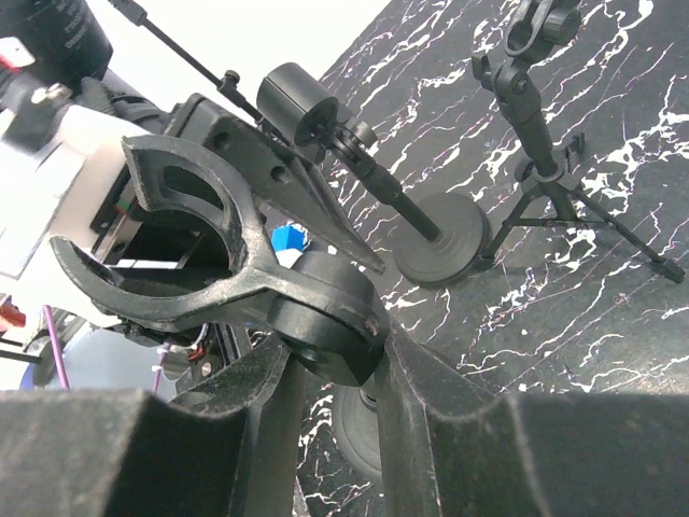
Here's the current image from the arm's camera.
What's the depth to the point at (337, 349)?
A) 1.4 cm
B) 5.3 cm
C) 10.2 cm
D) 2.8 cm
C
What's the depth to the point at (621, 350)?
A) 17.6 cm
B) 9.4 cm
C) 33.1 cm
C
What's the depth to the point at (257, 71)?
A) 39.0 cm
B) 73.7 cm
B
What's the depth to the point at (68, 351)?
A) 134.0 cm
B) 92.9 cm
B
